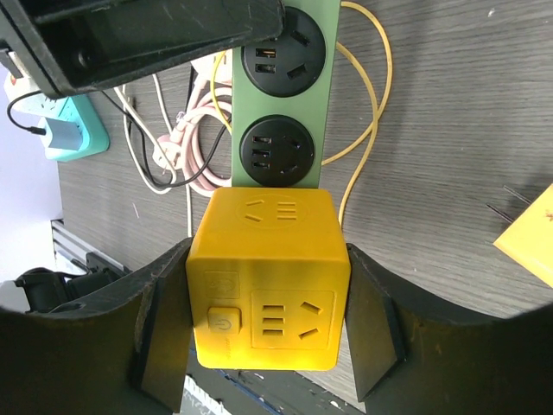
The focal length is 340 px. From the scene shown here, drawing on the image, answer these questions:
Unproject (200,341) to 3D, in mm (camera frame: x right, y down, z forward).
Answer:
(-30, 52, 130)

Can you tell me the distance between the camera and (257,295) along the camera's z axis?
4.79 inches

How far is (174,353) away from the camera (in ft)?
0.345

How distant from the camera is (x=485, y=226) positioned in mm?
198

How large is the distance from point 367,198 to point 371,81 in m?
0.081

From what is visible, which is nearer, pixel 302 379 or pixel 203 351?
pixel 203 351

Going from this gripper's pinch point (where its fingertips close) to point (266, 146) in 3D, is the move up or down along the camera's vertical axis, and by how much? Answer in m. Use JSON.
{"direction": "up", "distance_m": 0.047}

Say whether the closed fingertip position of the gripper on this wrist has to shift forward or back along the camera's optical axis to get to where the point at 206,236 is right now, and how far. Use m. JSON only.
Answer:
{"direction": "back", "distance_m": 0.024}

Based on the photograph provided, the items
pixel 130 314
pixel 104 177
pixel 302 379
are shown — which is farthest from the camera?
pixel 104 177

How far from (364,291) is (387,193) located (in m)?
0.143

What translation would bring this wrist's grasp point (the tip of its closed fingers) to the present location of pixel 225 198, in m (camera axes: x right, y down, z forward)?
(-0.020, -0.022, 0.001)

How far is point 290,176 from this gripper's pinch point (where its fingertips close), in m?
0.039

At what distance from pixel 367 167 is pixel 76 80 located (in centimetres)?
18.4

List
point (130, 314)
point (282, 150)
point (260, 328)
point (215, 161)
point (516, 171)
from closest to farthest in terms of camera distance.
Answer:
point (130, 314), point (260, 328), point (282, 150), point (516, 171), point (215, 161)

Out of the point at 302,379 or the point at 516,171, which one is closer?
the point at 516,171

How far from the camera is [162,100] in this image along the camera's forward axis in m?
0.394

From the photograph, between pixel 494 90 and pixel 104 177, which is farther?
pixel 104 177

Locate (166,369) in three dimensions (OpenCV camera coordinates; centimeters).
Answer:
(-3.2, 4.7, 9.7)

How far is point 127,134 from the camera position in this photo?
1.459 ft

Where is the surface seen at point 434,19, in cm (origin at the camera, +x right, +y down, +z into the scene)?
(9.3, -11.2, 19.9)

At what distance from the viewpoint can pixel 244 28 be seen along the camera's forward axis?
0.124 m

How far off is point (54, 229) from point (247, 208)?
76.9cm

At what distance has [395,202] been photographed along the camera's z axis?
232 mm

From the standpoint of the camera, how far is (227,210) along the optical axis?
141 mm

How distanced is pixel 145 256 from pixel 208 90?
269 mm

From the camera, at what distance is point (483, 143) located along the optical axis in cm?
19.2

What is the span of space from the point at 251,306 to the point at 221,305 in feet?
0.036
